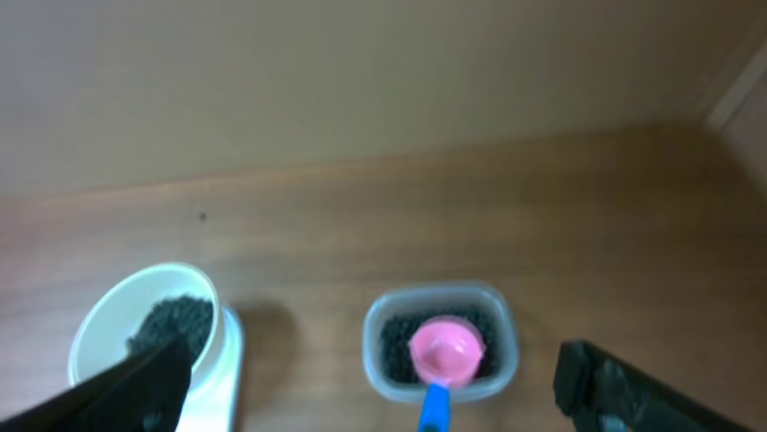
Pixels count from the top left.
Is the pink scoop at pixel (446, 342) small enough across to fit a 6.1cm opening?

nope

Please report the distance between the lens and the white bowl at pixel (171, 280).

The depth of the white bowl at pixel (171, 280) is 49.4cm.

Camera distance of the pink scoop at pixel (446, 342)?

The range from the camera to the pink scoop at pixel (446, 342) is 44.5cm.

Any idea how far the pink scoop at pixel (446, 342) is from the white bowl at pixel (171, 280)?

The segment joining the pink scoop at pixel (446, 342) and the white bowl at pixel (171, 280) has a length of 35.1cm.

